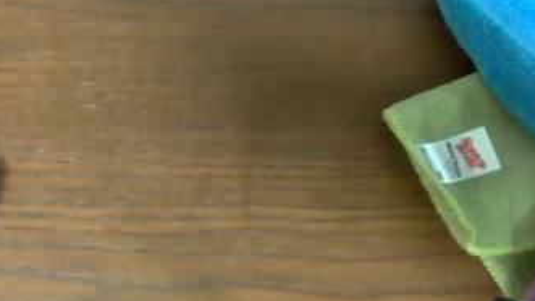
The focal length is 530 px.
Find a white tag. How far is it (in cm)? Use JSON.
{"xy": [459, 156], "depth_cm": 24.5}
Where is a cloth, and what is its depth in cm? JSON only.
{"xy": [518, 211], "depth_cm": 24.1}
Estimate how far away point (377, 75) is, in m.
0.274
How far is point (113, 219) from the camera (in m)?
0.251
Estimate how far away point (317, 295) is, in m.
0.245
